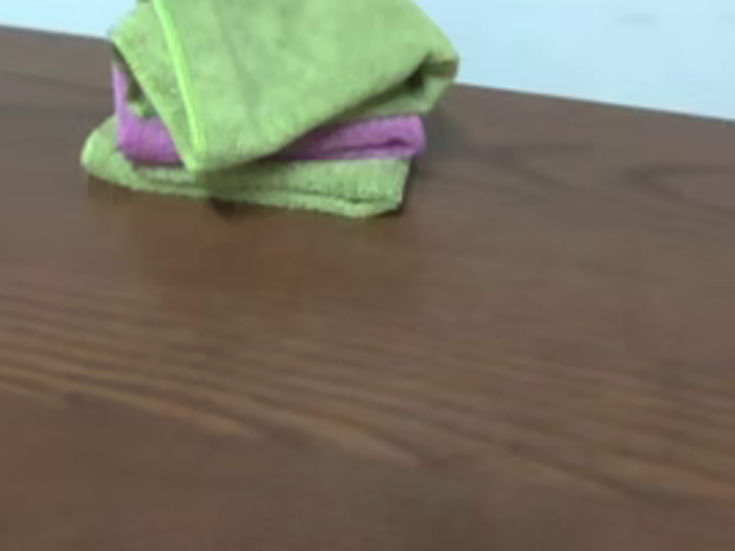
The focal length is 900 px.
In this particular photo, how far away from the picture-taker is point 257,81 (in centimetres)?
43.4

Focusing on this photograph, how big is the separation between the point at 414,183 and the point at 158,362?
7.53 inches

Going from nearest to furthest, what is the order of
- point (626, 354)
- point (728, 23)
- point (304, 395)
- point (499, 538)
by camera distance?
point (499, 538)
point (304, 395)
point (626, 354)
point (728, 23)

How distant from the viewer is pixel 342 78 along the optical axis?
1.456 ft

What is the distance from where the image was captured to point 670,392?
14.22 inches

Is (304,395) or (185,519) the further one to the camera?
(304,395)

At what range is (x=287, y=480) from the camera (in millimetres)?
318

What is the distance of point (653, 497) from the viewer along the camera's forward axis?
0.314 metres

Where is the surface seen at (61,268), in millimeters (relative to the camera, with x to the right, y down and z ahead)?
(-140, -3, 422)

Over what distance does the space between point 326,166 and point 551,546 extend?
0.238 metres

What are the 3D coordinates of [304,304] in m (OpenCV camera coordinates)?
(-0.028, 0.013, 0.405)

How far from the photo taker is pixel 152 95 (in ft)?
1.372

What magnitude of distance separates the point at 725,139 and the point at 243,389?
37.0 centimetres

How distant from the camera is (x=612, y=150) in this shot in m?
0.544

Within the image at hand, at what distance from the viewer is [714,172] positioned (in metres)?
0.524

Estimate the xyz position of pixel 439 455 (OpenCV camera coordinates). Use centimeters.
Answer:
(2.7, 6.7, 32.9)

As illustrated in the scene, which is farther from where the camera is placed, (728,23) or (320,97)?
(728,23)

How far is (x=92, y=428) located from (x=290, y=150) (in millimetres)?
181

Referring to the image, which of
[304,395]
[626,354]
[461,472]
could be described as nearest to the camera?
[461,472]

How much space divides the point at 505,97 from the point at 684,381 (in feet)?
0.946

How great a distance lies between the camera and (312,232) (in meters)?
0.454

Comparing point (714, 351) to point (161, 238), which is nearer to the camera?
point (714, 351)

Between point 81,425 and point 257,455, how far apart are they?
68 millimetres
